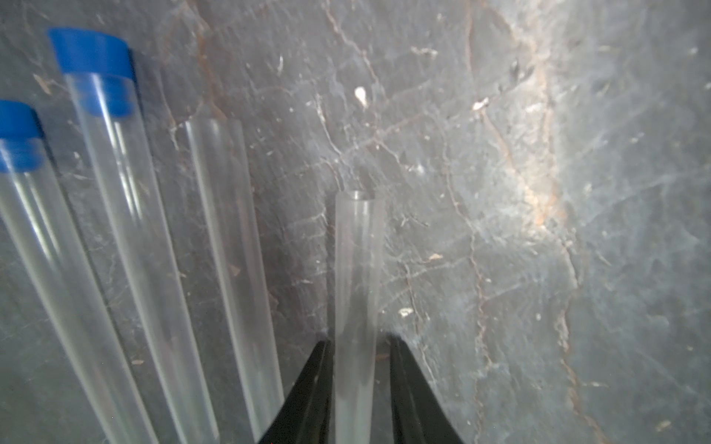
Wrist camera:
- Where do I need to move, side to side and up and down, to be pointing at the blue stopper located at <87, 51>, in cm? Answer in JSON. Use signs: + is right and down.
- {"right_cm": -7.8, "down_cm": -9.5}
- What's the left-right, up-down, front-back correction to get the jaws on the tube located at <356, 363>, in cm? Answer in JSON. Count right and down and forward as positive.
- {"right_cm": -0.1, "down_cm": 0.4, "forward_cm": 0.0}
